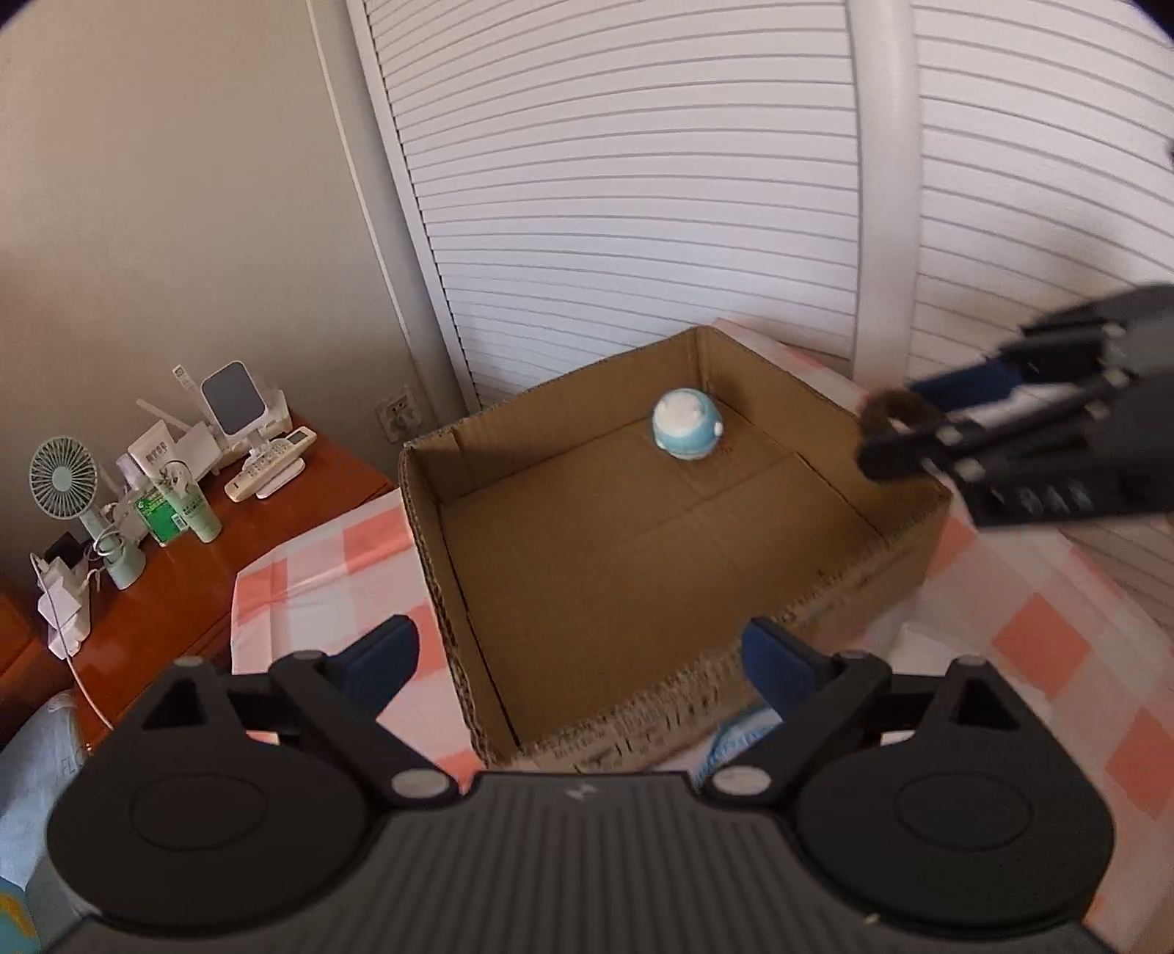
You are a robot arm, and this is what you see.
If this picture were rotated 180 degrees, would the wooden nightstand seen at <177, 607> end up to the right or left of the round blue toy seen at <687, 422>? Right.
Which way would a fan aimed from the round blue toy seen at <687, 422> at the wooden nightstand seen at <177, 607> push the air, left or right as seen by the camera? Left.
